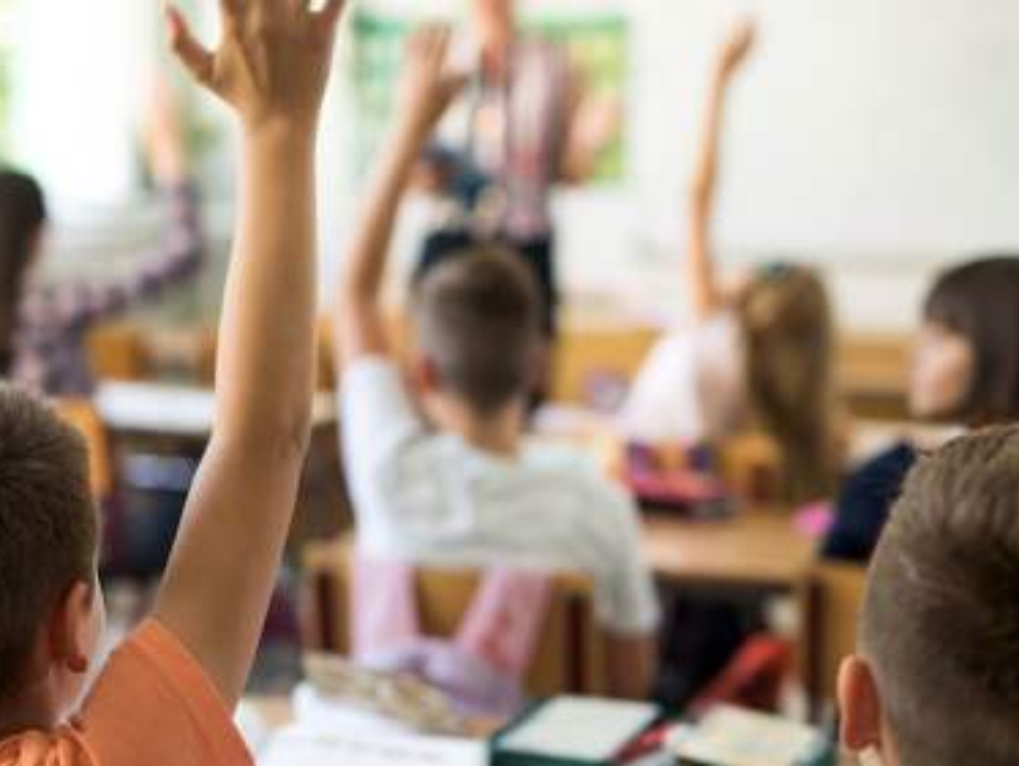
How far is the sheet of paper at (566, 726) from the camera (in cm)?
190.6
